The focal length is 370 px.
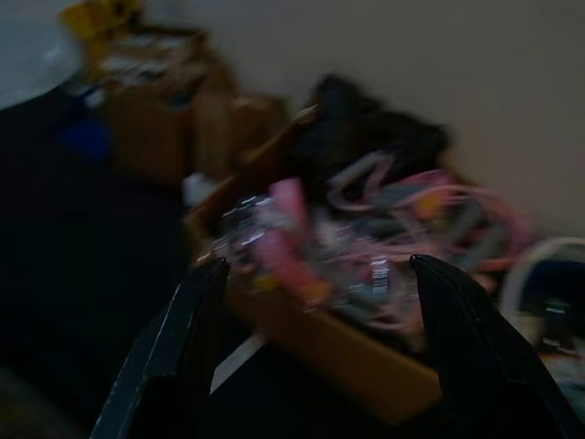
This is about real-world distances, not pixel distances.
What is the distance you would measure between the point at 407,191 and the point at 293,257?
207 millimetres

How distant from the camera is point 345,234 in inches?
23.95

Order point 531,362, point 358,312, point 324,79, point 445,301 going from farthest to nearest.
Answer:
point 324,79
point 358,312
point 445,301
point 531,362

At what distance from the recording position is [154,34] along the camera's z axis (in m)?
0.96

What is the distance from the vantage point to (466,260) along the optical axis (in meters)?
0.54

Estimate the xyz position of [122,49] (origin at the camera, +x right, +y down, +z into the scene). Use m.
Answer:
(-0.416, -0.400, 0.907)

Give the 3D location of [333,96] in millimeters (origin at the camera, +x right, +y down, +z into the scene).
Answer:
(77, -222, 703)

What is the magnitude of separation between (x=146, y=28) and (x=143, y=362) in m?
1.10

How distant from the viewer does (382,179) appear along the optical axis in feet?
2.05

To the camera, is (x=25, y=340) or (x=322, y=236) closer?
(x=322, y=236)

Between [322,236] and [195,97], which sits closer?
[322,236]

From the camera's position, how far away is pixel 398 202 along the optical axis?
1.851 ft

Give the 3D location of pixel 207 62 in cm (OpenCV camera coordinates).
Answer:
(-22.1, -39.1, 96.3)

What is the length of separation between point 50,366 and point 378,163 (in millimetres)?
783

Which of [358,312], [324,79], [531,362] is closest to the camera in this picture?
[531,362]

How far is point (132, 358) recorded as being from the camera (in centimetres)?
7.1

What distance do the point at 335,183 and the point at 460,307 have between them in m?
0.58

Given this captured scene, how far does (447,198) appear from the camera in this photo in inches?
22.44

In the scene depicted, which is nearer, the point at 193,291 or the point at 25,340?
the point at 193,291

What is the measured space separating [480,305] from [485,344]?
13mm

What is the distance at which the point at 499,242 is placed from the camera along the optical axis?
21.66 inches

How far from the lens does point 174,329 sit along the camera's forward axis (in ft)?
0.24

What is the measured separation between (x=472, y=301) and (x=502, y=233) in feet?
1.79
